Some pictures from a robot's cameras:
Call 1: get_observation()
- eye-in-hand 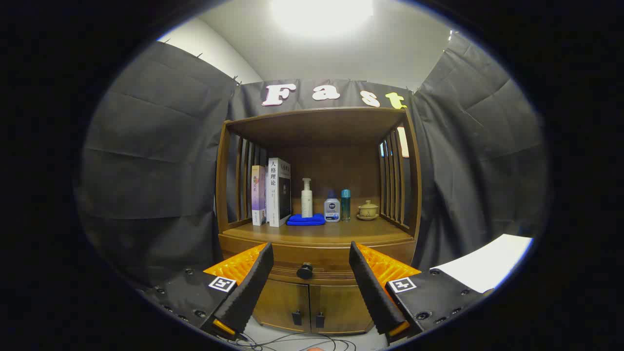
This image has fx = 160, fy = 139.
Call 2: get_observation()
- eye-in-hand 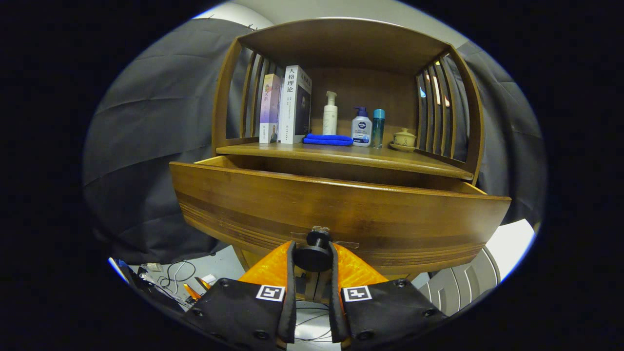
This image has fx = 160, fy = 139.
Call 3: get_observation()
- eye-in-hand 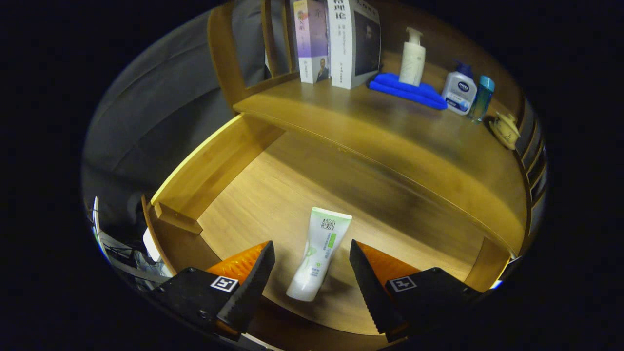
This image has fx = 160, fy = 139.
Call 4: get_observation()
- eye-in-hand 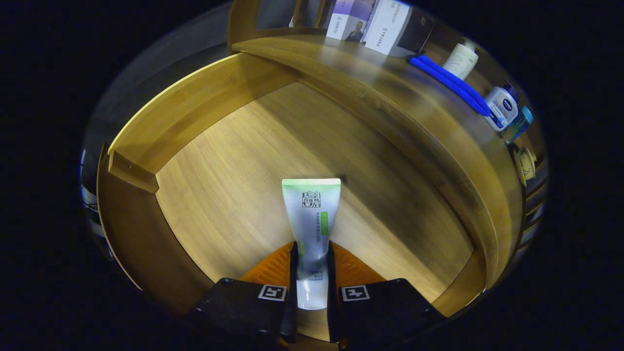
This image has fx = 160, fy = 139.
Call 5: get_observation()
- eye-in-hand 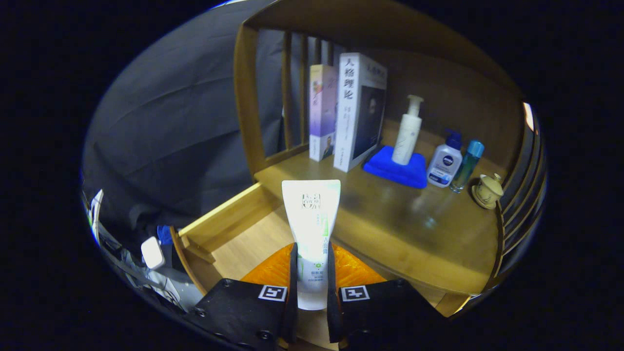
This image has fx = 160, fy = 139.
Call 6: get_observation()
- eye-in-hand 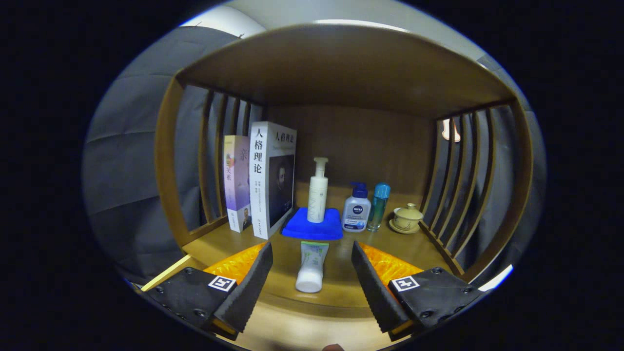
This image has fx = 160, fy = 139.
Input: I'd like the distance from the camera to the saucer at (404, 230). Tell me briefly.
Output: Depth: 34.7 centimetres.
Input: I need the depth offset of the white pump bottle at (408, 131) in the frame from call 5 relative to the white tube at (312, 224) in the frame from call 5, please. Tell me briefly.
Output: Something like 13.5 centimetres.
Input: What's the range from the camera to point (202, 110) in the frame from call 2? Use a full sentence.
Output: The camera is 62.8 centimetres from point (202, 110) in the frame from call 2.
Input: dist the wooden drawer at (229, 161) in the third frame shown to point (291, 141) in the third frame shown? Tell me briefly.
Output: Around 13.0 centimetres.
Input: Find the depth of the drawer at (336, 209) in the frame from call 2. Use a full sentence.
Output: The drawer at (336, 209) in the frame from call 2 sits about 14.2 centimetres away.
